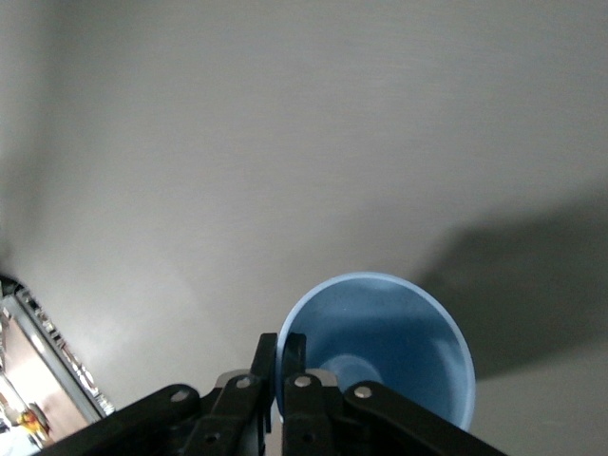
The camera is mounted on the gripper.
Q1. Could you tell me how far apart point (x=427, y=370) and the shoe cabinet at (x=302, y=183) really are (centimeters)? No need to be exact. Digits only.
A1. no shoe cabinet in view

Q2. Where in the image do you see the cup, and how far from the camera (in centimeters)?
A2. (x=389, y=347), 18cm

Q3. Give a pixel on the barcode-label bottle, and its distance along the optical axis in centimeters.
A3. not visible

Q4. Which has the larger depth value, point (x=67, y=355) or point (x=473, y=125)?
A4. point (x=67, y=355)

